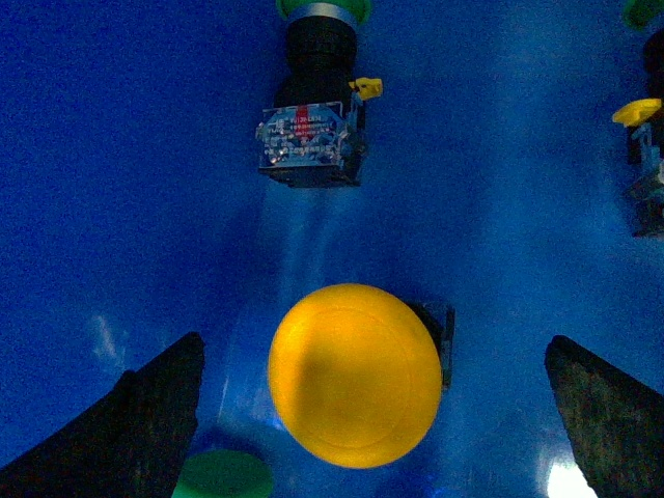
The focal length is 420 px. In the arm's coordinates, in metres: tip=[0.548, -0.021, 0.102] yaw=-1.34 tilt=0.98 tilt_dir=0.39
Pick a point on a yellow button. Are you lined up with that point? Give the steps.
Yellow button: at (356, 375)
Where the gripper would land if lowered vertically: (368, 341)
Gap right in the image ≈ -0.001 m
Gap up in the image ≈ -0.010 m
Image right, in the arm's axes = (cos(yaw), sin(yaw)) = (cos(-1.34), sin(-1.34)) = (0.229, -0.973)
Image up, in the arm's axes = (-sin(yaw), cos(yaw)) = (0.973, 0.229)
Move = gap right * image right + gap up * image up = -0.001 * (0.229, -0.973) + (-0.010) * (0.973, 0.229) = (-0.010, -0.001) m
Goal = tip + move = (0.548, -0.021) + (-0.010, -0.001) = (0.538, -0.022) m
Length of the move = sqrt((-0.010)^2 + (-0.001)^2) = 0.010 m
Lined up (within 0.02 m)? 0.010 < 0.02, so yes
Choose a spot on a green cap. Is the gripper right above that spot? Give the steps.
Green cap: at (223, 474)
Where the gripper would land if lowered vertically: (368, 341)
Gap right in the image ≈ -0.061 m
Gap up in the image ≈ -0.034 m
Image right, in the arm's axes = (cos(yaw), sin(yaw)) = (cos(-1.34), sin(-1.34)) = (0.229, -0.973)
Image up, in the arm's axes = (-sin(yaw), cos(yaw)) = (0.973, 0.229)
Move = gap right * image right + gap up * image up = -0.061 * (0.229, -0.973) + (-0.034) * (0.973, 0.229) = (-0.047, 0.052) m
Goal = tip + move = (0.548, -0.021) + (-0.047, 0.052) = (0.501, 0.031) m
Length of the move = sqrt((-0.047)^2 + 0.052^2) = 0.070 m
Lined up (within 0.02 m)? 0.070 >= 0.02, so no
